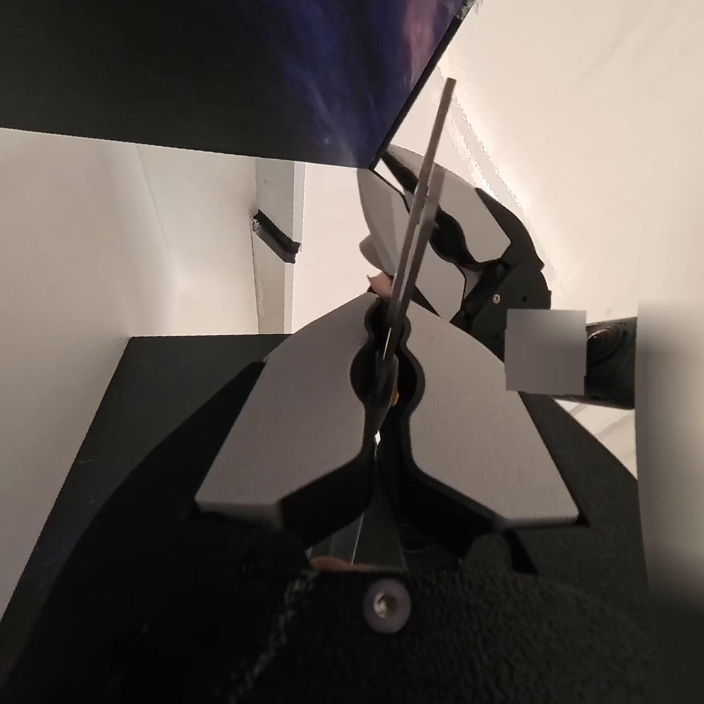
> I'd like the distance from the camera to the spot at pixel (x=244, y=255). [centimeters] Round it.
About 69cm.
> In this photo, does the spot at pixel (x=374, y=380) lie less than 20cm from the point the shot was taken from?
Yes.
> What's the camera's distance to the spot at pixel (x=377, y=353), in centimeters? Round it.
Approximately 12cm.
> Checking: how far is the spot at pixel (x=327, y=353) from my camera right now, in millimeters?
Roughly 99mm from the viewpoint.
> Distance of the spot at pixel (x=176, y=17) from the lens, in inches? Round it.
About 4in from the camera.
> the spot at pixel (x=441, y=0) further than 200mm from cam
No.
